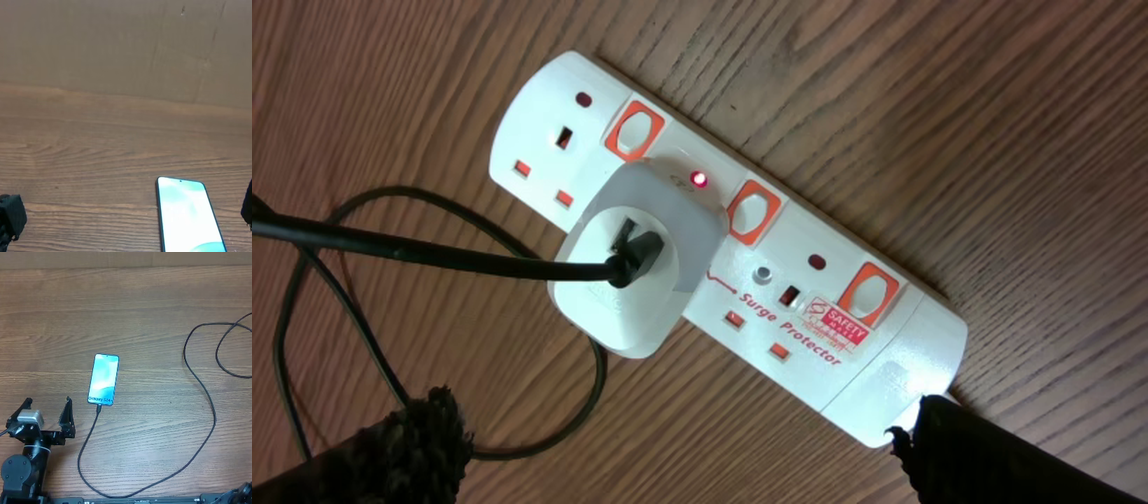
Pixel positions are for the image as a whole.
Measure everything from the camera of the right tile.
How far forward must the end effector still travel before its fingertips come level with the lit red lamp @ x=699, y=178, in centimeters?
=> 9.8 cm from the fingertips.
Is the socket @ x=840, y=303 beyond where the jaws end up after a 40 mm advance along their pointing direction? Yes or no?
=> yes
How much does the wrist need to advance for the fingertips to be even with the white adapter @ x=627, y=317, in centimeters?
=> 6.1 cm ahead.
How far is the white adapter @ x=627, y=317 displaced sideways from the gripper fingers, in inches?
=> Around 0.9 in to the left.
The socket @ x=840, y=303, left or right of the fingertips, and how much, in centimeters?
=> Just about 5.4 cm to the right.
